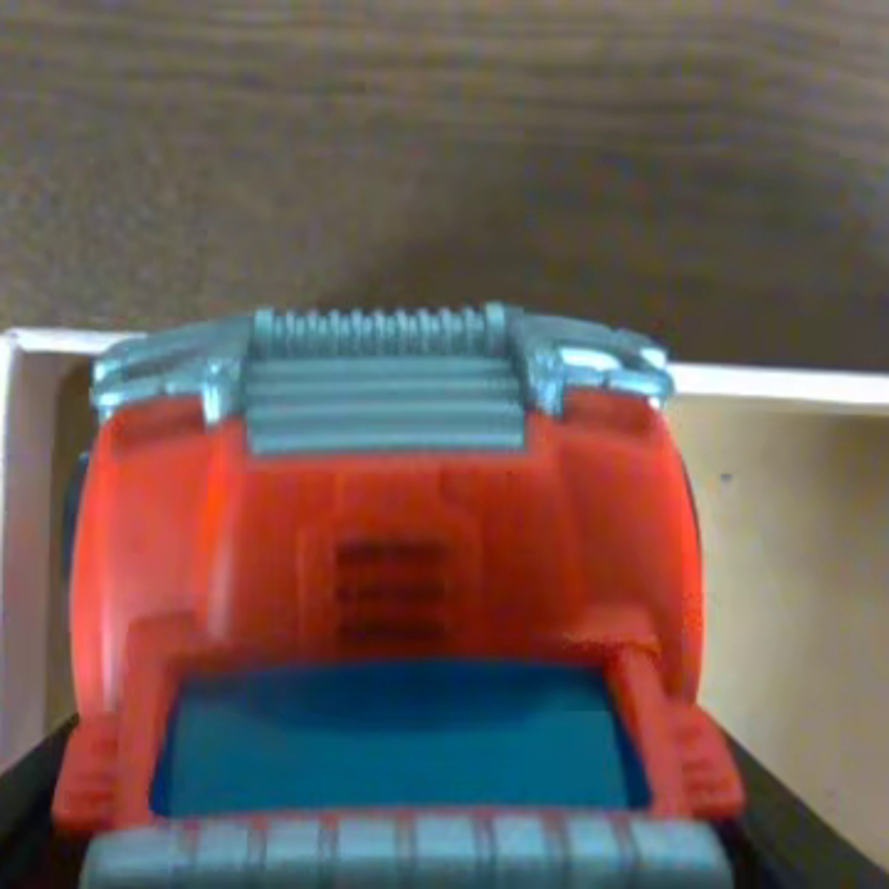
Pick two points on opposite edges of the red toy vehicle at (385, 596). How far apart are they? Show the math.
Real span ≈ 5.9 cm
Edge pixels: (72, 596), (700, 596)
Span in the image = 700 - 72 = 628 px
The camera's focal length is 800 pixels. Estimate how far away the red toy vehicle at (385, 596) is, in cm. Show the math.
Distance from the camera = focal length × real span / span in the image = 800 × 5.9 / 628 = 7.5 cm
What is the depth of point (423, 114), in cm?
18.9
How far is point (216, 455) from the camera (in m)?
0.074
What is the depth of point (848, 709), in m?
0.184
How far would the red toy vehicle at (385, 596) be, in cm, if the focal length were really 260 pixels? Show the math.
Distance from the camera = focal length × real span / span in the image = 260 × 5.9 / 628 = 2.4 cm
